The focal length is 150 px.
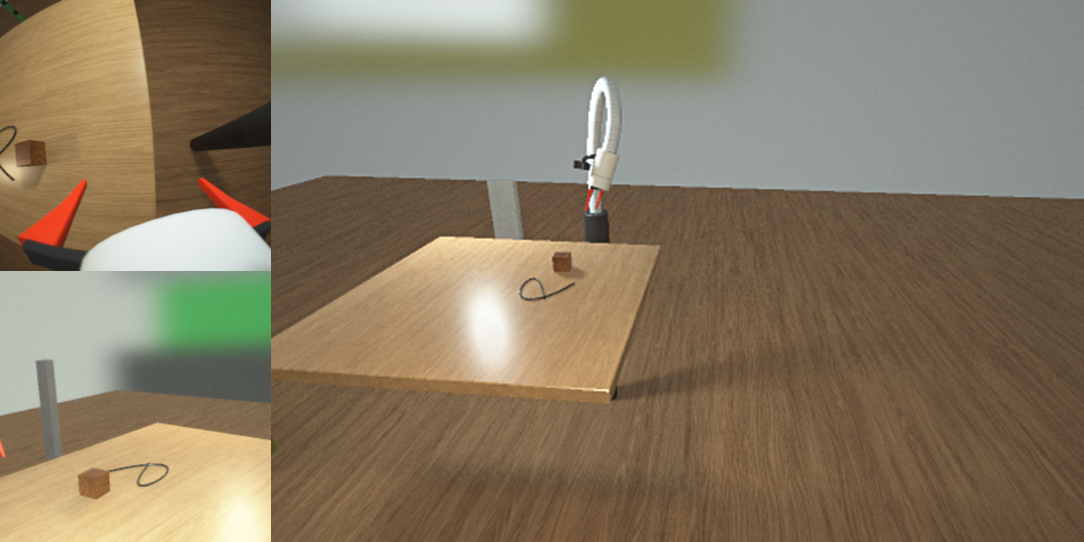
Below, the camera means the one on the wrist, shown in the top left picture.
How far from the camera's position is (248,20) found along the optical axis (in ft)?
3.27

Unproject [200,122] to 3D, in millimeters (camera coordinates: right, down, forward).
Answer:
(449, -88, 987)

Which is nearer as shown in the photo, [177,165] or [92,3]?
[92,3]

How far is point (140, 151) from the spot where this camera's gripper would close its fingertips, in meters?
0.11

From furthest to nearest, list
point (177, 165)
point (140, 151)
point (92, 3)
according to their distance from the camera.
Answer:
1. point (177, 165)
2. point (92, 3)
3. point (140, 151)

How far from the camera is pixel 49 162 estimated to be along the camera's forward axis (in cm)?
24.5

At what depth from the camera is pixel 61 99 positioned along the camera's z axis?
25.6 cm

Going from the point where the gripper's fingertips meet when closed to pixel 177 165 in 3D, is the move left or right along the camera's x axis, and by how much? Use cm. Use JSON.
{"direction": "right", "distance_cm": 27.2}

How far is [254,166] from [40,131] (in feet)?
4.17

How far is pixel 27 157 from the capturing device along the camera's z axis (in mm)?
206

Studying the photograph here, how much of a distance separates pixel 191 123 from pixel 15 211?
1.03 m

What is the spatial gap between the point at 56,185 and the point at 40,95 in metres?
0.19

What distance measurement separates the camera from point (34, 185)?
0.25m

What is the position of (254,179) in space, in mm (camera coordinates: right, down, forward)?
(894, 320, 874)

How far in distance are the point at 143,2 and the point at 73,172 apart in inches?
68.83

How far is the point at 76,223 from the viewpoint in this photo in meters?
0.23

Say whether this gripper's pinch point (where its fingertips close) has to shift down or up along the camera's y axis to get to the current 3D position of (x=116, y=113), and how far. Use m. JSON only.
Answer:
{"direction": "up", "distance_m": 0.071}

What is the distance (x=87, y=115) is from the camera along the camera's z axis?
24.3 cm

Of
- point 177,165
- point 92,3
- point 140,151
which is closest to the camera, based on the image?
point 140,151

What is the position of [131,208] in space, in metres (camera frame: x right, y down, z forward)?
(-0.004, 0.111, 0.216)

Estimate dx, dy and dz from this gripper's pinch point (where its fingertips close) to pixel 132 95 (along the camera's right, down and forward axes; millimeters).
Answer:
(-13, -100, 123)

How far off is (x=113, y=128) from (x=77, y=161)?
82mm

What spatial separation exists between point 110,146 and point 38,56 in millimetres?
290

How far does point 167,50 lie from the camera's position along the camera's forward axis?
1.08m

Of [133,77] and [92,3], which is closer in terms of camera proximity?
[133,77]

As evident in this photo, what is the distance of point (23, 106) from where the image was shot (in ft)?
0.89
